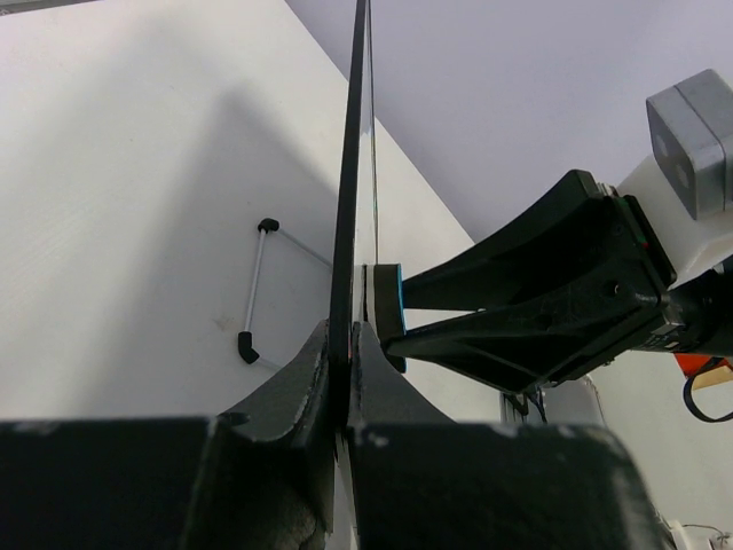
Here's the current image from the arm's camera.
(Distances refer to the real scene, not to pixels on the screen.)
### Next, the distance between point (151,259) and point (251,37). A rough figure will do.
0.43 m.

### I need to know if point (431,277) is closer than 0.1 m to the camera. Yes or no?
No.

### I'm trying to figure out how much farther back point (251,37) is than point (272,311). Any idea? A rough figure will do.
0.21 m.

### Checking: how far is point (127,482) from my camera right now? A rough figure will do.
0.03 m.

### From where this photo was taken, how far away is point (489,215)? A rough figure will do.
0.98 m.

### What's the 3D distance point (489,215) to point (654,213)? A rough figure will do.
0.81 m.

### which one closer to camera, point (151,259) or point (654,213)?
Point (654,213).

